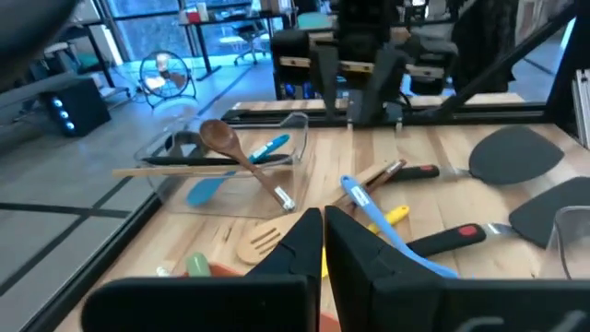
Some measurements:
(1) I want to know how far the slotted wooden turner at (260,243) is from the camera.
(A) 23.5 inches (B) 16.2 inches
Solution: (B) 16.2 inches
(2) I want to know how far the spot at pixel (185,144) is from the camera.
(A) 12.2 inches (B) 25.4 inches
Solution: (B) 25.4 inches
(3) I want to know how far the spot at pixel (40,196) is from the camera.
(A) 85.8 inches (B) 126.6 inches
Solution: (A) 85.8 inches
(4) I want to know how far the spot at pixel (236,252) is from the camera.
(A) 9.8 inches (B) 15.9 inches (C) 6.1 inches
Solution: (B) 15.9 inches
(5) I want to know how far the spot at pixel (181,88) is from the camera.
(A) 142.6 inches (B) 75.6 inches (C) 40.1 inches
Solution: (A) 142.6 inches
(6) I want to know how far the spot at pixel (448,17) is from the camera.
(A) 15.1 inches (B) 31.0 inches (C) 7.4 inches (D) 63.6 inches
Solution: (D) 63.6 inches
